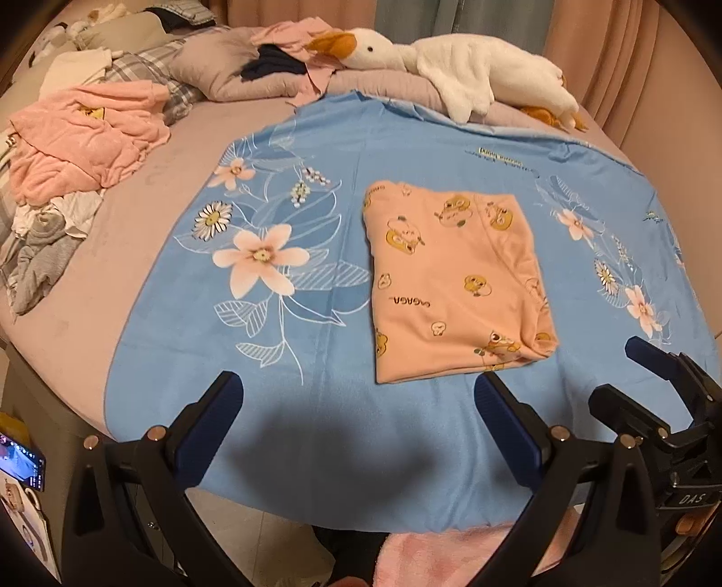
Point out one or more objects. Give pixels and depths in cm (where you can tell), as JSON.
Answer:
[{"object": "phone", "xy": [20, 461]}, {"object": "white goose plush", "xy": [451, 68], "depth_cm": 48.9}, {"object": "blue floral sheet", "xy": [271, 361], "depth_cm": 22.2}]

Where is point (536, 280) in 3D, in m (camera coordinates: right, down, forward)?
(0.170, -0.015, 0.232)

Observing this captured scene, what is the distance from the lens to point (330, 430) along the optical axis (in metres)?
0.20

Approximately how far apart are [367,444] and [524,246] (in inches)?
9.05

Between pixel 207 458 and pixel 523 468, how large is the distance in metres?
0.10

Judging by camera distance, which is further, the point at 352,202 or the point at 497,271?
the point at 352,202

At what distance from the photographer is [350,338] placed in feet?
0.79

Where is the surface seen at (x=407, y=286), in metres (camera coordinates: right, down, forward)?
(0.039, -0.008, 0.235)

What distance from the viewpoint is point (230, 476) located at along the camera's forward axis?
0.17m

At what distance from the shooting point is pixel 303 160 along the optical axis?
399mm

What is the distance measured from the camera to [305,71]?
0.53 metres

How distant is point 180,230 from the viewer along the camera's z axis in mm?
300

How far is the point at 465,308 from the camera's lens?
234 millimetres

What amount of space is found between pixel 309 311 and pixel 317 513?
0.577ft

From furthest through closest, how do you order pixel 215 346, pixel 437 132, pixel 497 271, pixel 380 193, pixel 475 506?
pixel 437 132 > pixel 380 193 > pixel 497 271 > pixel 215 346 > pixel 475 506

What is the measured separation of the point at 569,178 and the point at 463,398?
23.80 inches

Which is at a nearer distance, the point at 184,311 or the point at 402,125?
the point at 184,311

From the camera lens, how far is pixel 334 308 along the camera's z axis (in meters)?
0.26
